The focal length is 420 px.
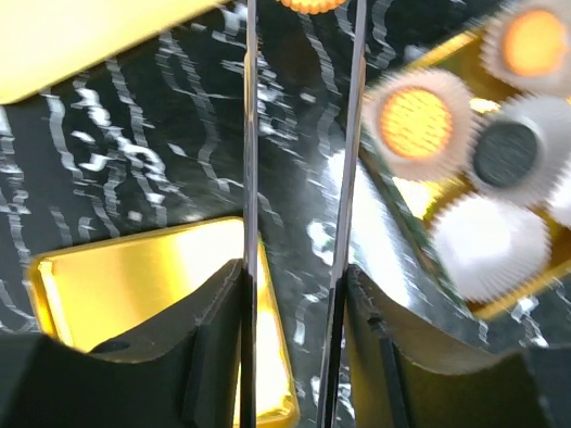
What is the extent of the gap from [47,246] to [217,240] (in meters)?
0.13

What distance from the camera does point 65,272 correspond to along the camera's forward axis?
1.075ft

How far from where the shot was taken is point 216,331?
0.316 ft

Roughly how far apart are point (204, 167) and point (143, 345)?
0.816 feet

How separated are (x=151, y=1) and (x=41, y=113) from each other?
0.11m

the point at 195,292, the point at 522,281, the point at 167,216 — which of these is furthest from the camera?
the point at 167,216

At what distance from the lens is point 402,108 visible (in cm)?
28.8

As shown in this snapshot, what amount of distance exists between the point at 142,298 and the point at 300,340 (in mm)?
126

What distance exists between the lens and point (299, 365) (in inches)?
13.16

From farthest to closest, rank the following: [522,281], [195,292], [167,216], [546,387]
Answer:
1. [167,216]
2. [522,281]
3. [195,292]
4. [546,387]

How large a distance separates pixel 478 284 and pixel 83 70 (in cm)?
31.8

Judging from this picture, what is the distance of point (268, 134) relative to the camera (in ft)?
1.02

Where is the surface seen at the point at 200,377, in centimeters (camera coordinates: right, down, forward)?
(-1.6, 3.2, 8.2)

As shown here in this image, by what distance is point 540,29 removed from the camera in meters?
0.28

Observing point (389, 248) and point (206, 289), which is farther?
point (389, 248)

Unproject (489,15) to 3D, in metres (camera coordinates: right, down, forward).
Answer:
(0.145, -0.141, 0.296)

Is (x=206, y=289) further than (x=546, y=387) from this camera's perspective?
Yes

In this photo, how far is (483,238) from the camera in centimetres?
28.5

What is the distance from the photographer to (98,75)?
308 mm

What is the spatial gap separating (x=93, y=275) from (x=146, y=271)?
0.04 m

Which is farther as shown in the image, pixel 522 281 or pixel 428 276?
pixel 428 276

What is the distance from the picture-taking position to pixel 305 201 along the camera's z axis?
1.039 feet

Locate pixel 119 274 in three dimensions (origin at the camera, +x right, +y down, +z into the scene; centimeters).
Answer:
(-12.7, 4.6, 32.7)
